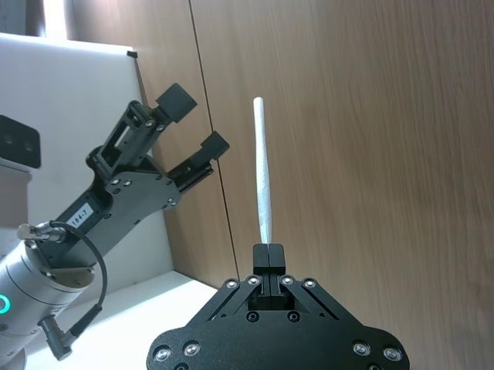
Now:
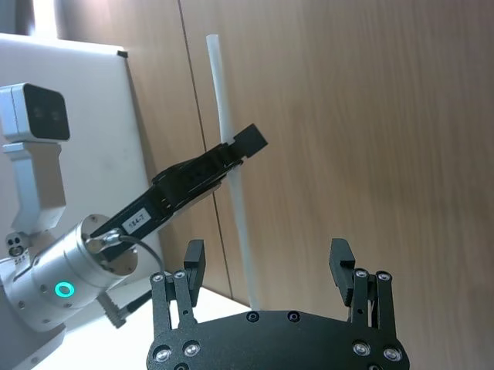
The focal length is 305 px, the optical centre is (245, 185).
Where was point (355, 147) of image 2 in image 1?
[370, 148]
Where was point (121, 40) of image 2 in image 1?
[131, 40]
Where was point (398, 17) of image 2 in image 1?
[417, 16]
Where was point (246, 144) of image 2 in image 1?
moved
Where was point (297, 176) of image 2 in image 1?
[310, 177]
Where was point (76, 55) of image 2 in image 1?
[86, 55]
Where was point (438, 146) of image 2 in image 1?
[457, 148]
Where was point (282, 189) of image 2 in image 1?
[295, 190]
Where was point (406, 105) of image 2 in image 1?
[424, 106]
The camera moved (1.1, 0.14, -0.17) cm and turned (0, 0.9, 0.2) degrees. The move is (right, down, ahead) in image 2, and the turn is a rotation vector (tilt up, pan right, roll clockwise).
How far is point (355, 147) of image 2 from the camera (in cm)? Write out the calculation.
In image 1: (370, 148)
Lens distortion: small
With the camera's turn undone = (370, 148) rotated by (0, -0.9, -0.2) degrees = (364, 148)
Shift in x = 364 - 355 = 9 px, too small to triangulate
Estimated depth ~ 36.9 cm
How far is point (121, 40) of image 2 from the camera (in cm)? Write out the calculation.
In image 1: (131, 40)
Lens distortion: small
With the camera's turn undone = (131, 40) rotated by (0, -0.9, -0.2) degrees = (125, 40)
Shift in x = 125 - 121 = 4 px, too small to triangulate
Estimated depth ~ 84.2 cm
